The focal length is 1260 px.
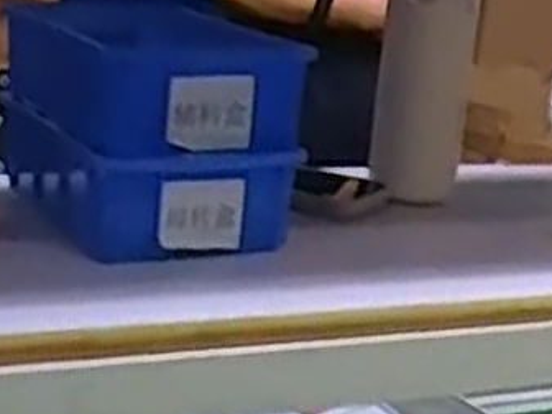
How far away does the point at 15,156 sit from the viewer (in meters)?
0.780

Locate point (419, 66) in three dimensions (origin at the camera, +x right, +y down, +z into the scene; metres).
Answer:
(0.097, -0.095, 0.856)

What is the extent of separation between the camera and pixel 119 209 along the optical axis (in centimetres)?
68.3

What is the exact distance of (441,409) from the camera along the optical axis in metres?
1.074

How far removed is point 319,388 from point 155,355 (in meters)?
0.459

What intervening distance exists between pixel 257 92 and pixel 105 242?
11.8 cm

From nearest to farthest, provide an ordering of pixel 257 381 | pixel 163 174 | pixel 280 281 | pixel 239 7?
pixel 163 174
pixel 280 281
pixel 257 381
pixel 239 7

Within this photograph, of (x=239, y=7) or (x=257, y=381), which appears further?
(x=239, y=7)

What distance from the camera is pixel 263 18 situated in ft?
5.576

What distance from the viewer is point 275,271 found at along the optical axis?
2.491ft

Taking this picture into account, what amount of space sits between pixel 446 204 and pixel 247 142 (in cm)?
25.8

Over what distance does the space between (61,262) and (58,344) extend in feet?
0.387

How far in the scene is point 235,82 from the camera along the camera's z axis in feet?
2.277

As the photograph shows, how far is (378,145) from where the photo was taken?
87.6cm

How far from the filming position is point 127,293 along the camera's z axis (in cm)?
71.8

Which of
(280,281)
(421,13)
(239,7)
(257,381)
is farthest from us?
(239,7)

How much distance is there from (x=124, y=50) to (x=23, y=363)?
23.0 cm

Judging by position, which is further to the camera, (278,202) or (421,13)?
(421,13)

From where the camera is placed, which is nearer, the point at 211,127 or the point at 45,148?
the point at 211,127

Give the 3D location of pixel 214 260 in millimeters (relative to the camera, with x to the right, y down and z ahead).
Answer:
(-36, 32, 744)

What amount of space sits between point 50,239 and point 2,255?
38 millimetres

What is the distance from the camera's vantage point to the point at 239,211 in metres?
0.720

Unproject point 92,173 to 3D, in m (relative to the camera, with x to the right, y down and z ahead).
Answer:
(-0.100, -0.018, 0.688)
